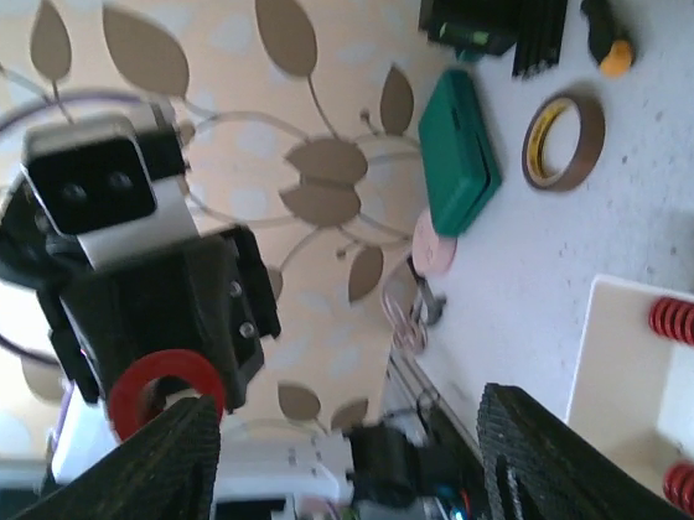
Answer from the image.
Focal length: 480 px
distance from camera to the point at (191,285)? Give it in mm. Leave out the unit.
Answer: 208
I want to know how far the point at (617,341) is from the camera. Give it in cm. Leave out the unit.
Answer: 33.4
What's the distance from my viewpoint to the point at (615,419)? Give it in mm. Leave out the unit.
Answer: 344
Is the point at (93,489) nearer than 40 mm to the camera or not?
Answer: no
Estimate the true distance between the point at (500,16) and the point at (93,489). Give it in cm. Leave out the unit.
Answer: 63.1
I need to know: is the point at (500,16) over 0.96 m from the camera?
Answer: no
